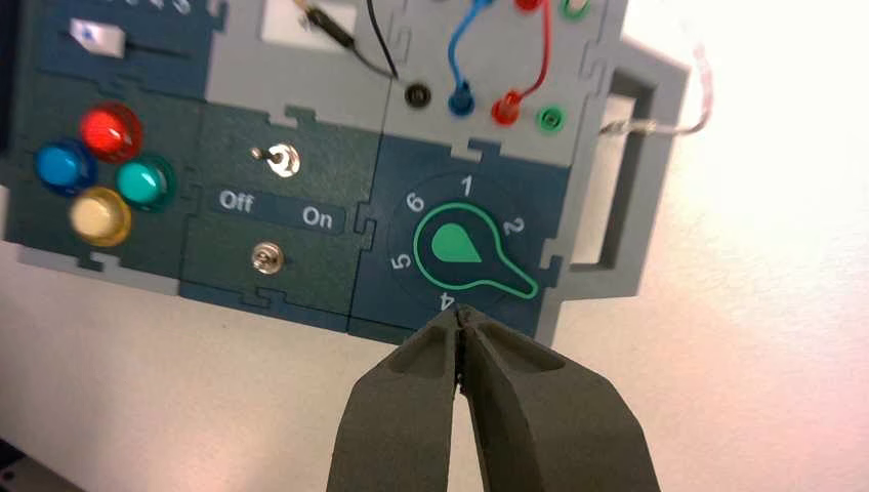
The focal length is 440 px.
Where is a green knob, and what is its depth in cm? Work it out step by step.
Location: (456, 247)
Edge pixels: (436, 285), (501, 241)
Size in pixels = √((501 - 436)² + (285 - 241)²) = 78 px
Actual size ≈ 3.8 cm
Distance from the camera = focal length · actual size / size in pixels = 440 · 3.8 / 78 = 21.4 cm
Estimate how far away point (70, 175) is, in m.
0.236
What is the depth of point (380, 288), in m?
0.236
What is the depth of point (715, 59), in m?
0.292
